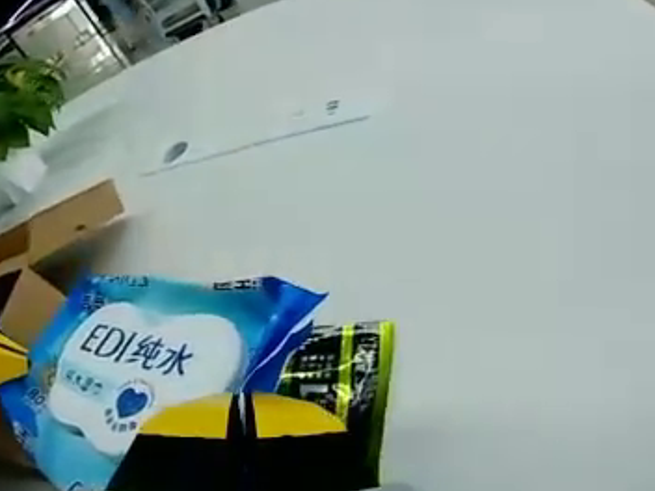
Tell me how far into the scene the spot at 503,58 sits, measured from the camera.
347 mm
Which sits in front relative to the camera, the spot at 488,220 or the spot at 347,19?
the spot at 488,220
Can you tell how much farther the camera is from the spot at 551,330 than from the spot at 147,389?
53 mm
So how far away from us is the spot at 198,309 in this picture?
154 mm
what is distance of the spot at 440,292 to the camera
225 mm
